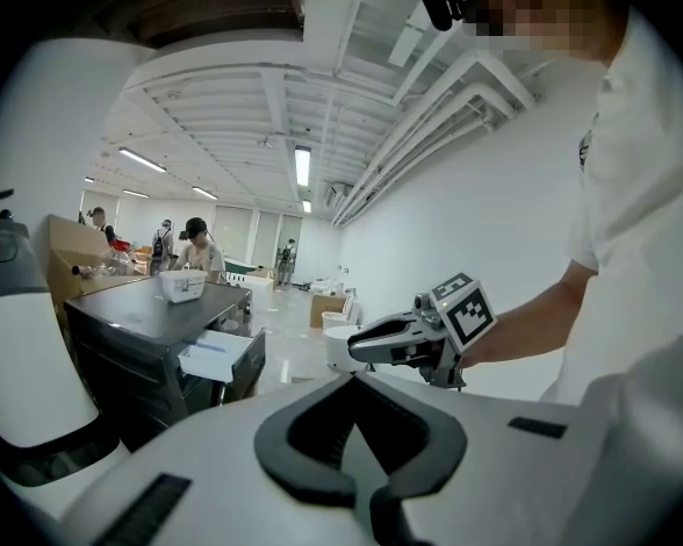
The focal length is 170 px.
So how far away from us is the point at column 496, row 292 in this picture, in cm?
78.3 centimetres, roughly.
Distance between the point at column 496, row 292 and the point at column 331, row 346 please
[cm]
Estimated: 176.7 centimetres.
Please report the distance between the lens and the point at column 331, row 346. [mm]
I'd estimate 2007 millimetres.
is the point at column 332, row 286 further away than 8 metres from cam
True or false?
false
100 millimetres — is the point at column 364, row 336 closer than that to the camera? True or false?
false
